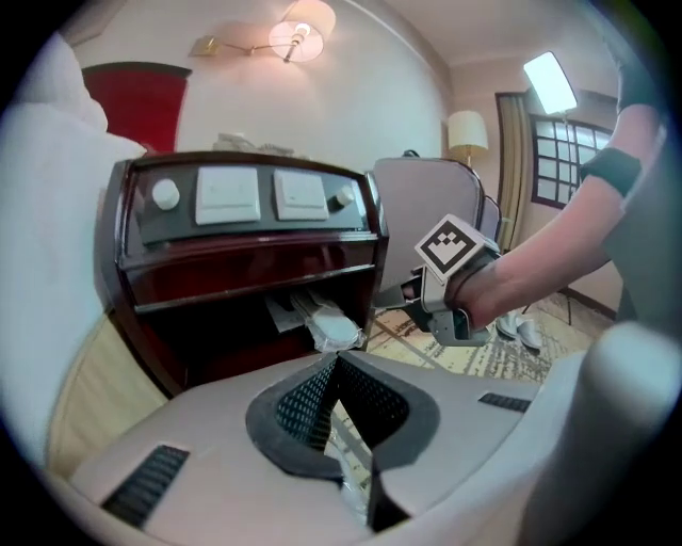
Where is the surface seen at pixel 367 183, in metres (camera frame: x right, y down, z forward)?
(0.069, -0.196, 0.340)

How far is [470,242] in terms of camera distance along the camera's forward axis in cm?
14.8

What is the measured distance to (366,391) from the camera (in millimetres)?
72

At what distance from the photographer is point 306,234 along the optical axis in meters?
0.256

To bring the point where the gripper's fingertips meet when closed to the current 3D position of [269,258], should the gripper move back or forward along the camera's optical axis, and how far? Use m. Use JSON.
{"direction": "forward", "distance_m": 0.118}

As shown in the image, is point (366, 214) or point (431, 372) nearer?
point (431, 372)

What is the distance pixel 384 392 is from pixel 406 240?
27.09 inches

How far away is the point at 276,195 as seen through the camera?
0.231m

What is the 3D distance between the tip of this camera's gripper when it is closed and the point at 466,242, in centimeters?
16.7

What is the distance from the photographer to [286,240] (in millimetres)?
235

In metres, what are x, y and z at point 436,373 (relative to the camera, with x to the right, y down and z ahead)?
(0.050, 0.052, 0.065)

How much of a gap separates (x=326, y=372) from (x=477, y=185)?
633mm

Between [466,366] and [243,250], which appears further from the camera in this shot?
[466,366]

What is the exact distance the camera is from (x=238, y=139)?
213mm

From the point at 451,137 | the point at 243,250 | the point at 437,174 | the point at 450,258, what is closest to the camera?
the point at 450,258

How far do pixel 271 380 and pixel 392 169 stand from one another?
840 millimetres

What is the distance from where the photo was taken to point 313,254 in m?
0.270

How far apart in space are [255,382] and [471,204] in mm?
643

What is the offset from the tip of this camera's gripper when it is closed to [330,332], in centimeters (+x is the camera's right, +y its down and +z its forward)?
(-2.1, 8.9, 24.5)

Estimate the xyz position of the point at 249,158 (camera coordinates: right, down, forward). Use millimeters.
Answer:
(-139, -178, 210)

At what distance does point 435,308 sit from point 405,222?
1.868 ft

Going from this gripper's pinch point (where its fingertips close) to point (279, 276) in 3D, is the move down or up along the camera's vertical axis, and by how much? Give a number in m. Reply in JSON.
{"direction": "up", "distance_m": 0.042}

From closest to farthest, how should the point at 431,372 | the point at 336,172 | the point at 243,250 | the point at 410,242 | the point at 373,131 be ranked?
the point at 431,372
the point at 243,250
the point at 336,172
the point at 410,242
the point at 373,131

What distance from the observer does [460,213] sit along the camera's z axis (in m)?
0.446

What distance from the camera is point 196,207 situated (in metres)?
0.165

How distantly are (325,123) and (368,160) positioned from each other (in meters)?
0.338

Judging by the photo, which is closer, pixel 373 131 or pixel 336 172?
pixel 336 172
